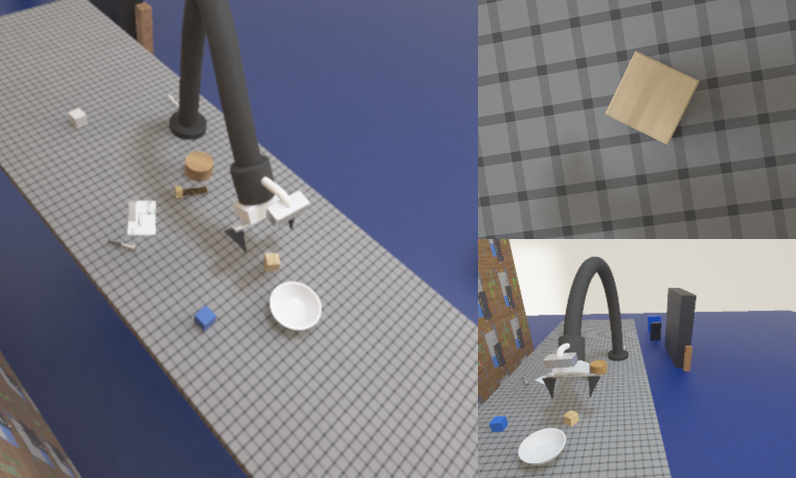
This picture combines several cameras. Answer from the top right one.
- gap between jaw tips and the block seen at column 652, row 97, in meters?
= 0.042
